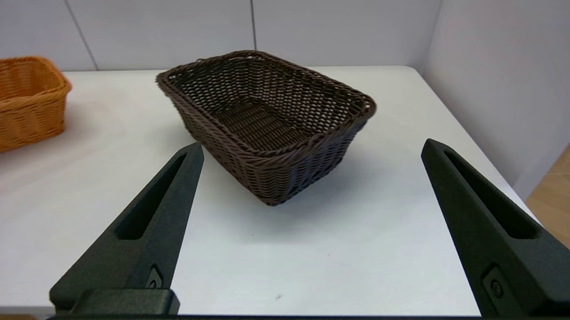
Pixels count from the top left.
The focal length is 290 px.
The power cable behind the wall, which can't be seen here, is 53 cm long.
The dark basket at 267,120 — depth?

~0.491m

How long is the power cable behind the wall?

The power cable is 53 cm long.

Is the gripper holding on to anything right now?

No, there is nothing between its fingers.

Taking the spot at pixel 199,274 as the reference, how far behind it is the spot at pixel 155,106 in depth?

~0.295m

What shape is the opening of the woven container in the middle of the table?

It is roughly rectangular with rounded corners.

Ranking the spot at pixel 255,234 and the spot at pixel 106,42 by distance from the camera, which comes out farther?

the spot at pixel 106,42

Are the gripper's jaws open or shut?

The gripper is open.

